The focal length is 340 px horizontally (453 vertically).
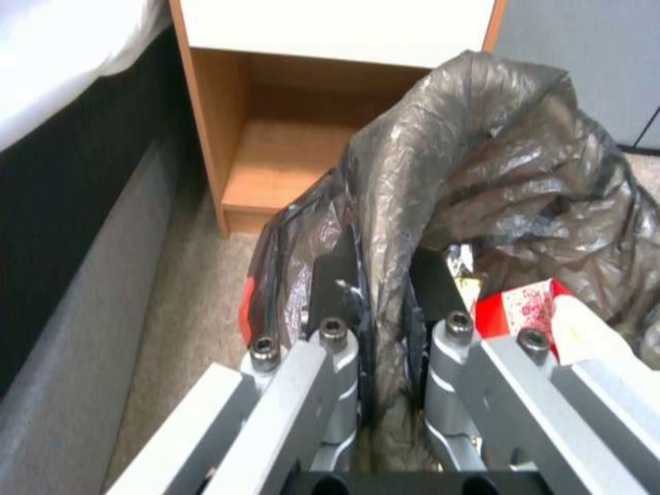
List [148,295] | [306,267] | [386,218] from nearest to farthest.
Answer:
1. [386,218]
2. [306,267]
3. [148,295]

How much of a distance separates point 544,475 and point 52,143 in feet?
1.264

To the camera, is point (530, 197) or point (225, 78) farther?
point (225, 78)

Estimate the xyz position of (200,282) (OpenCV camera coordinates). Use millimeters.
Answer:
(-219, 43, 573)

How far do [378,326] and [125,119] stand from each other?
0.423m

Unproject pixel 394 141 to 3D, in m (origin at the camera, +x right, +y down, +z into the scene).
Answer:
(0.027, -0.032, 0.132)

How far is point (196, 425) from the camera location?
0.236 ft

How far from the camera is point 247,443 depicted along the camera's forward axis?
2.59 inches

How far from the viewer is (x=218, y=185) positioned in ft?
1.806

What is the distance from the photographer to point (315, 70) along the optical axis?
74.5cm

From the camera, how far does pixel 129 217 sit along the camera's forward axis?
1.514 ft

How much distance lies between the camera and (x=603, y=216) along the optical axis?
8.44 inches

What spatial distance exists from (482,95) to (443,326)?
10.5cm

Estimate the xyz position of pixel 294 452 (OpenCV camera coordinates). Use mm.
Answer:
(-7, 33, 72)

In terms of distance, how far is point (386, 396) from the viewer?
104 millimetres

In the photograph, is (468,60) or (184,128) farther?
(184,128)

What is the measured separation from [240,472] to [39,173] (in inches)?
13.18

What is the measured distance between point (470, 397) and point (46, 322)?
1.285 feet

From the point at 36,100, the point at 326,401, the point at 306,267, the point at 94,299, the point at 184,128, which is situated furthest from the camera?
the point at 184,128

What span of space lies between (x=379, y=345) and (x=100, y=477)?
452 mm

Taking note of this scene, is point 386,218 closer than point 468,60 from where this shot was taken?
Yes

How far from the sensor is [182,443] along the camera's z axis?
0.068 m

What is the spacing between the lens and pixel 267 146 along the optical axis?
0.654m
